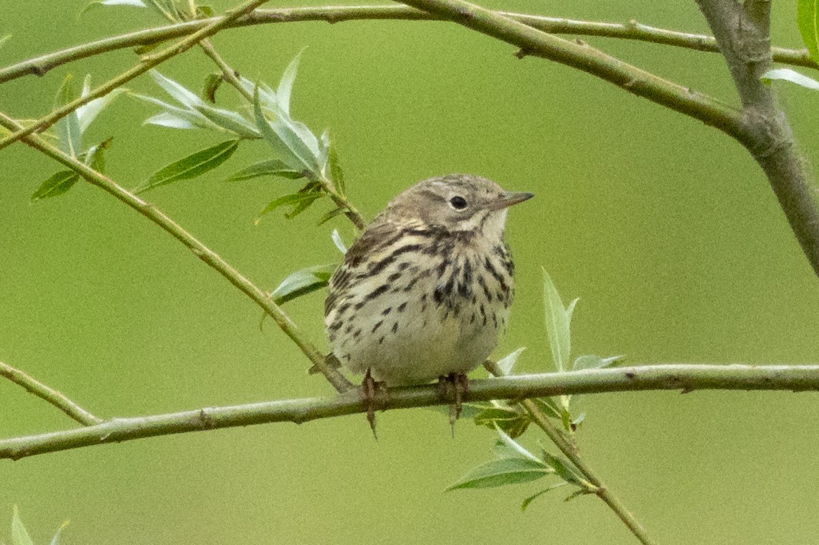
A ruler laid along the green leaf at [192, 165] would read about 3 centimeters.
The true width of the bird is 5 centimeters.
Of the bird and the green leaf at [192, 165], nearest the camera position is the green leaf.
